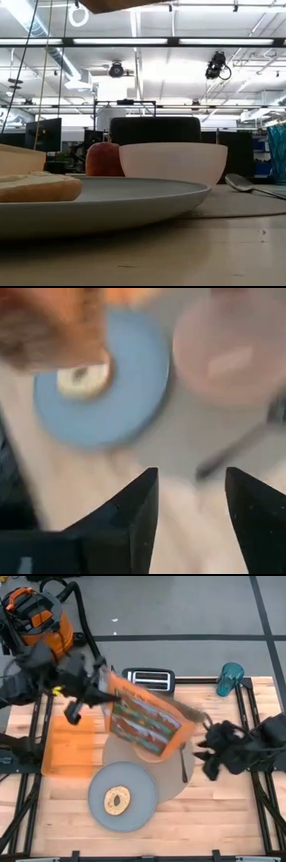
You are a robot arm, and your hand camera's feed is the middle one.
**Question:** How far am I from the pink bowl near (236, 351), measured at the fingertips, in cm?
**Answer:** Approximately 31.6 cm

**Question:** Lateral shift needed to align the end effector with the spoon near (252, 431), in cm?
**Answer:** Right by 10.9 cm

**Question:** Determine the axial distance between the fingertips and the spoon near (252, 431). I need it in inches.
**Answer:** Approximately 10.4 in

